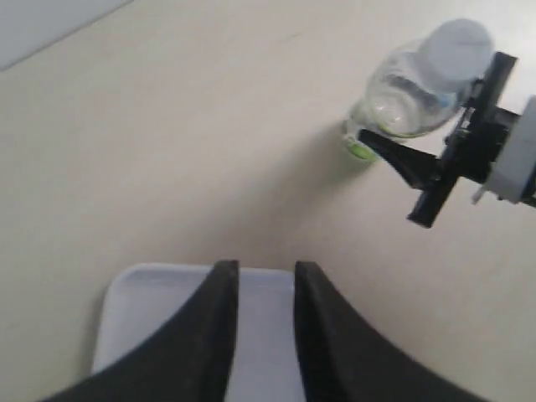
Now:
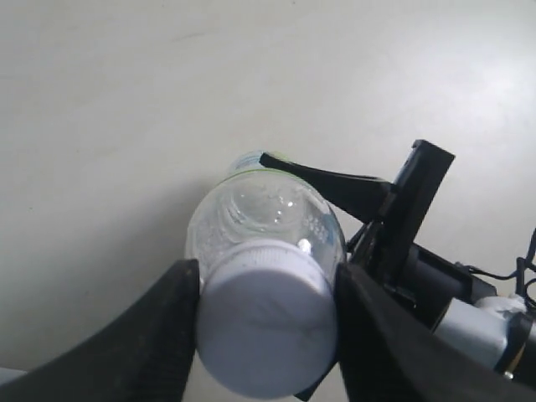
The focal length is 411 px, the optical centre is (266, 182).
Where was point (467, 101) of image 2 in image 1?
[506, 39]
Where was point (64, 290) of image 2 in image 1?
[247, 222]
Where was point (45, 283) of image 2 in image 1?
[235, 219]
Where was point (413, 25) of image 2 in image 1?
out of view
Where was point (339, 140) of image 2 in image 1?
hidden
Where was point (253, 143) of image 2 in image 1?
[344, 106]
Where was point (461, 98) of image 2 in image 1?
[500, 37]
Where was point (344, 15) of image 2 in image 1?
out of view
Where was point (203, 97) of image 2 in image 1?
[301, 81]
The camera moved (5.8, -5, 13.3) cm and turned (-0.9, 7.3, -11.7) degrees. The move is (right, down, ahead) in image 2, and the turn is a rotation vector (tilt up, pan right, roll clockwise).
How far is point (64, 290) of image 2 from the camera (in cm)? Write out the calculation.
Match in image 1: (247, 222)
Lens distortion: small
Corrected for the turn = (247, 222) rotated by (0.9, -7.3, 11.7) degrees = (187, 206)
Disparity in x = 187 − 64 = 123 px
Pixels from centre = 187 − 266 = -79 px
Depth = (focal length × move right − pixels from centre × move ahead) ÷ disparity = (411 × 5.8 − (-79) × 13.3) ÷ 123 = (2383.8 − (-1050.7)) ÷ 123 = 3434.5 ÷ 123 = 27.9 cm
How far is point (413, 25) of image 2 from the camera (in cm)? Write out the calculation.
Match in image 1: out of view, so can't triangulate
Depth ≈ 46.9 cm
